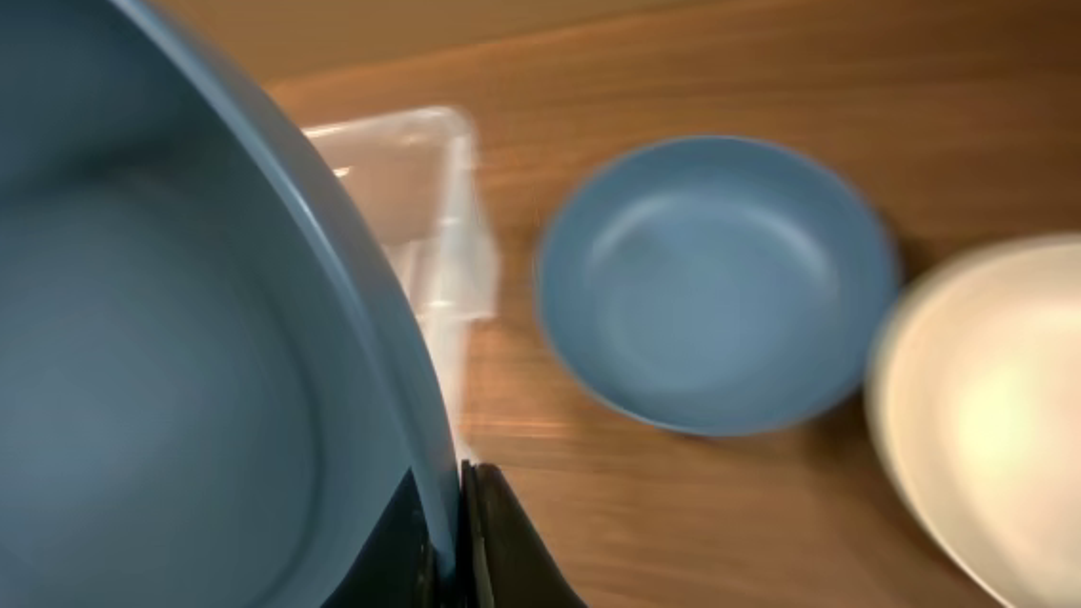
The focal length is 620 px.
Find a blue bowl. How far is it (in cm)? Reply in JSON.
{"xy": [719, 265], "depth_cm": 42.3}
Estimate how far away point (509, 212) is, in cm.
50.2
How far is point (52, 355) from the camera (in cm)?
13.4
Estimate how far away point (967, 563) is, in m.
0.29
